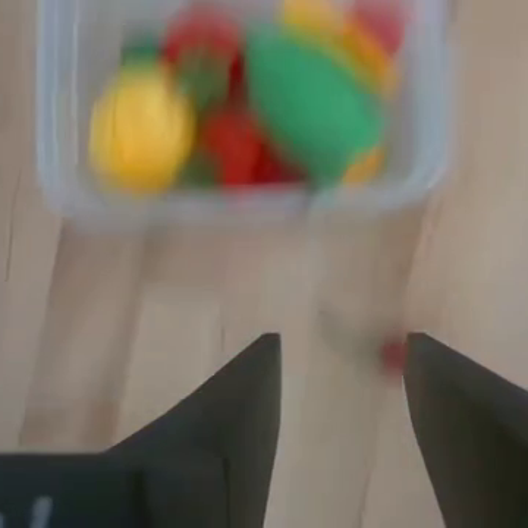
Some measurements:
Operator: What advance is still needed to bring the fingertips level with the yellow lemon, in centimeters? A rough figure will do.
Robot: About 11 centimeters
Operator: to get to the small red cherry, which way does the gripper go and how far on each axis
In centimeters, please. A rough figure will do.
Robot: Right 3 centimeters / down 7 centimeters / forward 11 centimeters
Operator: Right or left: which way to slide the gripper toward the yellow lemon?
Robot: Left
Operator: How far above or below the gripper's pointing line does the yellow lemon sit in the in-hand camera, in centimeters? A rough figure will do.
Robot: Up 4 centimeters
